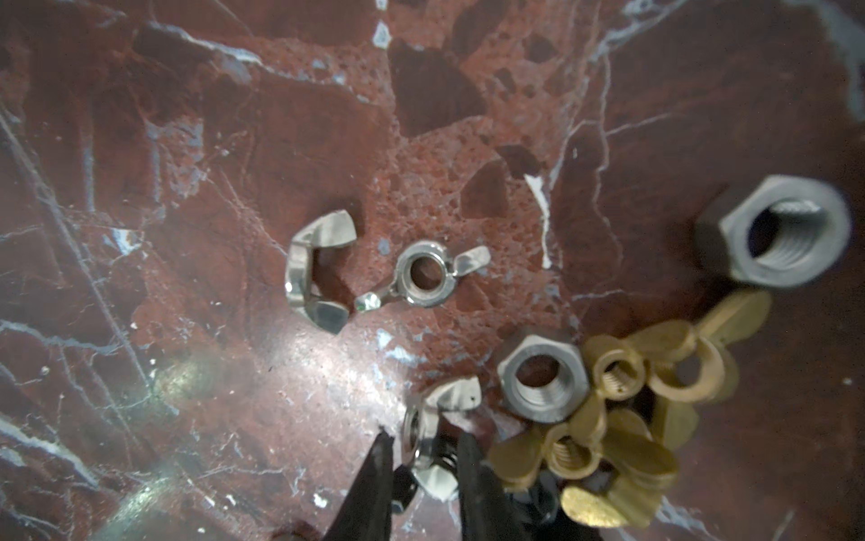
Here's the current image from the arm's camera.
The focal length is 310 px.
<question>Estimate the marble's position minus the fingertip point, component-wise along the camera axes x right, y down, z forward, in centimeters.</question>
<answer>(-7.7, -9.9, 1.2)</answer>
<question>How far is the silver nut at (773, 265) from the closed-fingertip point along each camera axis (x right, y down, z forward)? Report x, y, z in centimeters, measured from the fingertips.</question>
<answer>(8.8, -5.2, -1.9)</answer>
